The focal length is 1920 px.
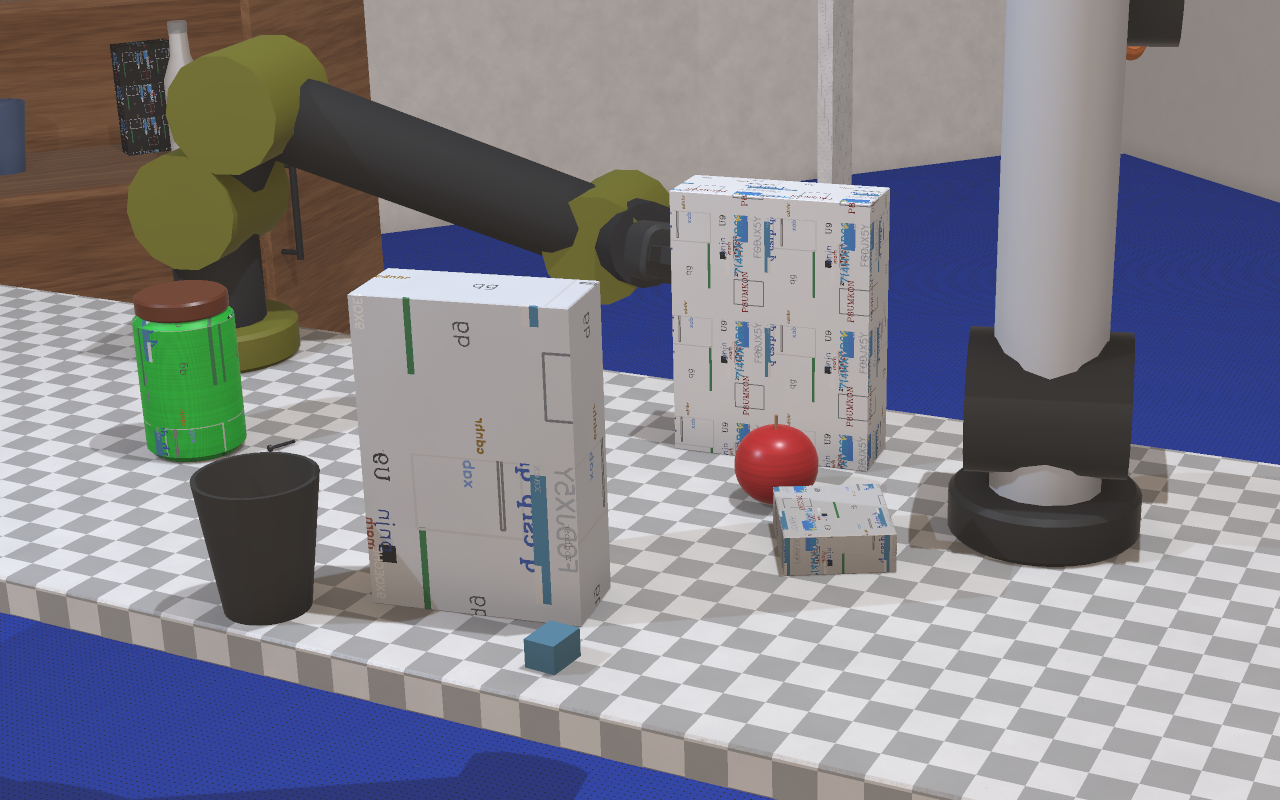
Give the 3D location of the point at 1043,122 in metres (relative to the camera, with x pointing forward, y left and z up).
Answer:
(1.235, -0.260, 0.179)

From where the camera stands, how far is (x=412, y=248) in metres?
4.893

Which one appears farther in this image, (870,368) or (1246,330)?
(1246,330)

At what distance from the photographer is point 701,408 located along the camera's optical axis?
1517 mm

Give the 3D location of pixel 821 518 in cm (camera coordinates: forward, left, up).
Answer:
(132.5, -12.5, -8.2)

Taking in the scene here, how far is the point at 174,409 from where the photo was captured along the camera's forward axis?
1518mm

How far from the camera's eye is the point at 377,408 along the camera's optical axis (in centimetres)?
123.3

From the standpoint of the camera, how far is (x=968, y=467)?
4.362ft

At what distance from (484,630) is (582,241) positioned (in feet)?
2.060

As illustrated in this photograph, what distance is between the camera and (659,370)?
3936mm

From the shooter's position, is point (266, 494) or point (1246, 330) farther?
point (1246, 330)

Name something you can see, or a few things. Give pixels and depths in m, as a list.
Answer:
- block [552,647]: 1.175 m
- box [780,314]: 1.464 m

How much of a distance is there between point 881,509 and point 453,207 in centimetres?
59.6

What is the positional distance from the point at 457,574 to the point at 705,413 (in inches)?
12.92

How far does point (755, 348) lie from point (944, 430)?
0.188 meters

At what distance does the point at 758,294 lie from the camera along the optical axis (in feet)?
4.809

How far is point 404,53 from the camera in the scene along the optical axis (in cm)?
491.7

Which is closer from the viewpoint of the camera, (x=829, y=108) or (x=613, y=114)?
(x=829, y=108)
